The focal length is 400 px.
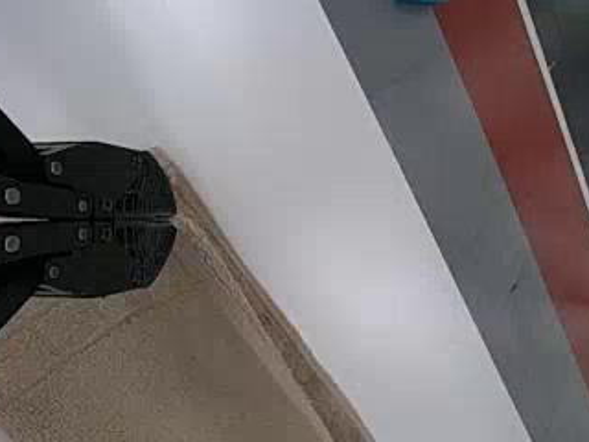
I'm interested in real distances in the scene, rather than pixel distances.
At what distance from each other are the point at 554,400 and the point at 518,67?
189.5 cm

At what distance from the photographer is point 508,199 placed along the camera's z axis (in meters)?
2.034

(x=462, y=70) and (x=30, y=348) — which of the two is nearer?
(x=30, y=348)

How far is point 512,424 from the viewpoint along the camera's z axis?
19.71 inches

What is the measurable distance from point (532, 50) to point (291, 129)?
8.555ft

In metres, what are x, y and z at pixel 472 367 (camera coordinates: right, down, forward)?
(0.209, 0.172, 0.460)

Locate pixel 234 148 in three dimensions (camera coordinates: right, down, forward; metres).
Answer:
(-0.046, -0.056, 0.311)

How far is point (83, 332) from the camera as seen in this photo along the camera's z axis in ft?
0.815

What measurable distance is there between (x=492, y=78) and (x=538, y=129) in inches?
20.46

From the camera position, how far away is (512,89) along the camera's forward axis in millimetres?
2137

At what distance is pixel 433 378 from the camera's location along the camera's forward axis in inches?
16.56

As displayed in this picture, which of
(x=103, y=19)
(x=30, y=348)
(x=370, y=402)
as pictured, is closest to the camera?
(x=30, y=348)

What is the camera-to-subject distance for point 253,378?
1.005 ft

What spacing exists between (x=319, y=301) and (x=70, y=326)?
7.37 inches

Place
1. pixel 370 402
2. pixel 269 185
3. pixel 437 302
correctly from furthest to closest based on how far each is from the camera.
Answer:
pixel 437 302 > pixel 370 402 > pixel 269 185

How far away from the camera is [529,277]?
82.78 inches

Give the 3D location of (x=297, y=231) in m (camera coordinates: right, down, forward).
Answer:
(0.003, 0.009, 0.339)

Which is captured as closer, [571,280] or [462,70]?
[462,70]

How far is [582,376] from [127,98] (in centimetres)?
304.3

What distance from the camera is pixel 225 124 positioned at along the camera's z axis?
309 mm

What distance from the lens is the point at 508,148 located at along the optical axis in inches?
81.46

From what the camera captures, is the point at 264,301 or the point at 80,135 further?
the point at 264,301

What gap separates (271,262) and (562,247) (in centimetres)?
262.0
